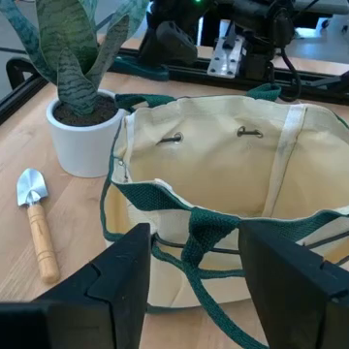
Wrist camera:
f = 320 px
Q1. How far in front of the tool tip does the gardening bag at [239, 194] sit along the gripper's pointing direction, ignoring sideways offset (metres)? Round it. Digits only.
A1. 0.16

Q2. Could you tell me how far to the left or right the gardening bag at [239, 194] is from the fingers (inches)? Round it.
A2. 2 to the right

